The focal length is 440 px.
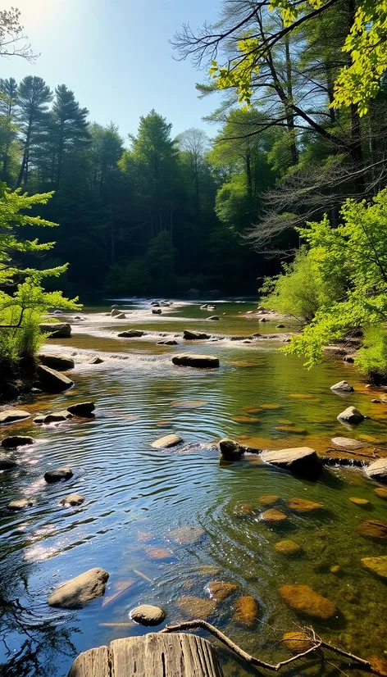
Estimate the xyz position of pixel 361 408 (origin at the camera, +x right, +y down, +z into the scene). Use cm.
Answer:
(262, 109, 679)

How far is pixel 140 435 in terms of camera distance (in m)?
5.93

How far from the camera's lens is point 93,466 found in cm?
488

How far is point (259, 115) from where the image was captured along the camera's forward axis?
49.9ft

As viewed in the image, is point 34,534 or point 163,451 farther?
point 163,451

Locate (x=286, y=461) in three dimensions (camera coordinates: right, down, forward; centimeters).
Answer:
(101, 134, 475)

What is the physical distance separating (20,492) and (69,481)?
0.49 meters

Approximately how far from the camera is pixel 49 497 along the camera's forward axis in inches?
162

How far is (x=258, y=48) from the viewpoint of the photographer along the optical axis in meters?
2.65

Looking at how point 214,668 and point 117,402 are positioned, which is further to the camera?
point 117,402

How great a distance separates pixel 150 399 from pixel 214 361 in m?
3.05

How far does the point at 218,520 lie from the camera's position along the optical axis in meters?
3.76

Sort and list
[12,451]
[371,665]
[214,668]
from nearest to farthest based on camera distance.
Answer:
1. [214,668]
2. [371,665]
3. [12,451]

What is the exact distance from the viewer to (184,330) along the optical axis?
53.4 feet

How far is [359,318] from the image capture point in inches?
201

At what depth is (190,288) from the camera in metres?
45.0

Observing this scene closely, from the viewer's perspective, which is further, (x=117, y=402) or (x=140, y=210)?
(x=140, y=210)

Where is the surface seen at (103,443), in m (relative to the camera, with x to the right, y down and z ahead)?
(-1.16, 1.35, 5.64)

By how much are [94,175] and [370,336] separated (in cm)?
4966

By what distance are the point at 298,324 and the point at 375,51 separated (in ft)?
47.8

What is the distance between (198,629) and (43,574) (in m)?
1.19

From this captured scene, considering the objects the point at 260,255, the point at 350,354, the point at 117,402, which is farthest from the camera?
the point at 260,255

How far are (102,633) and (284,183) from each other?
1630cm
